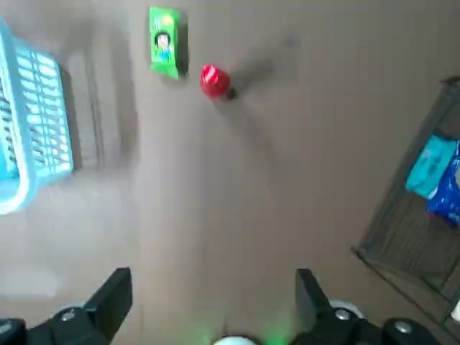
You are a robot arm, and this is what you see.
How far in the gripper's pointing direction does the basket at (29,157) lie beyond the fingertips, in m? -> approximately 0.29 metres
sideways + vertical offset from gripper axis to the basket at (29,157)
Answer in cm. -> 31 centimetres to the left; 5 centimetres up
